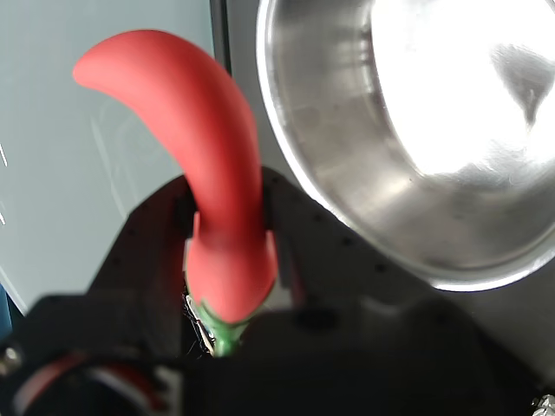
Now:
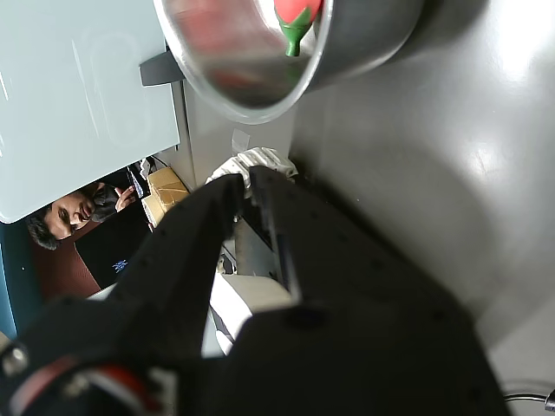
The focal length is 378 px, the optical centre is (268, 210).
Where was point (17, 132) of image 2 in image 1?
[56, 241]
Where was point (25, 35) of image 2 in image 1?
[58, 125]
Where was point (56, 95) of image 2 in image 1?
[102, 200]
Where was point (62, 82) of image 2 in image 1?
[108, 184]
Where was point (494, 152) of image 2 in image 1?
out of view
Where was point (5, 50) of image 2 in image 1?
[34, 144]
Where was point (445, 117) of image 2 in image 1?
out of view
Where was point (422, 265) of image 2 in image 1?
[528, 360]
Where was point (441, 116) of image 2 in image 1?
out of view
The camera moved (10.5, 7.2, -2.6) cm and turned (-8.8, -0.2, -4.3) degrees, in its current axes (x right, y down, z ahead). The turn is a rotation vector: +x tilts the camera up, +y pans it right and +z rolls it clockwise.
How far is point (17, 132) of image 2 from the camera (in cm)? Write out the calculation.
Match in image 1: (56, 241)
Lens distortion: too large to triangulate
Depth by eye: about 43.2 cm
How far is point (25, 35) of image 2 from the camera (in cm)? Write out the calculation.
Match in image 1: (58, 125)
Lens distortion: too large to triangulate
Depth by eye: about 35.5 cm
